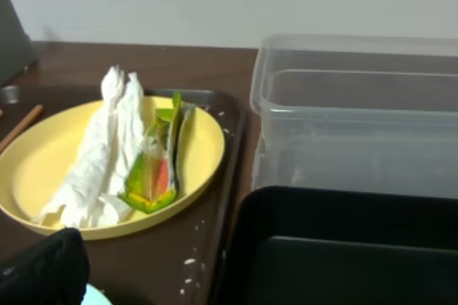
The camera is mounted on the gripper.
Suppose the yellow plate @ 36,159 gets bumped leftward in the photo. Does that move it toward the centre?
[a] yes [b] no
[b]
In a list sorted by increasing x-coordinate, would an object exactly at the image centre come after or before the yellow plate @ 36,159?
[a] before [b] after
[b]
